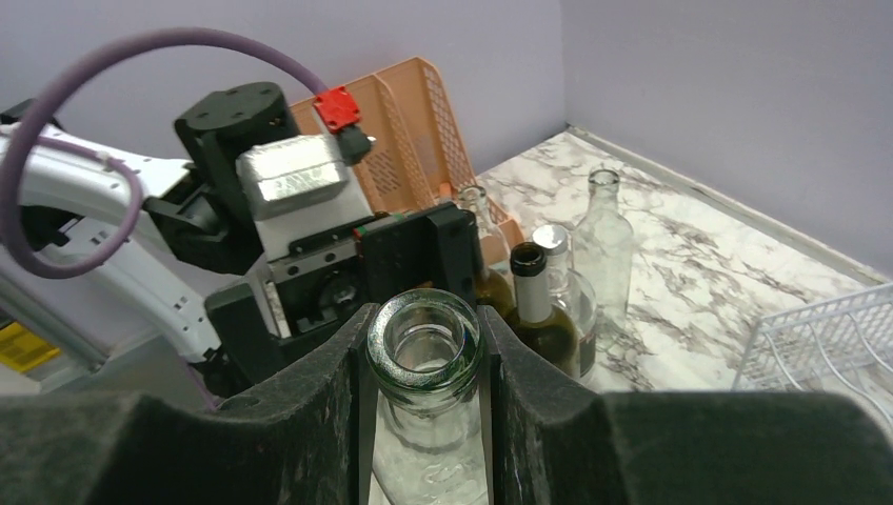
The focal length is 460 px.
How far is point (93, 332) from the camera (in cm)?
76.6
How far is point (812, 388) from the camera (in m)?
0.511
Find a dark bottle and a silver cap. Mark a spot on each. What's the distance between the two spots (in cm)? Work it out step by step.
Dark bottle: at (491, 284), depth ~ 43.6 cm
Silver cap: at (550, 234), depth ~ 44.1 cm
Offset in the image plane ~ 7.5 cm
Depth offset = 44.1 - 43.6 = 0.5 cm
Distance = sqrt(offset in the image plane**2 + depth offset**2) = sqrt(7.5**2 + 0.5**2) = 7.5 cm
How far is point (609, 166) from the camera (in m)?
0.880
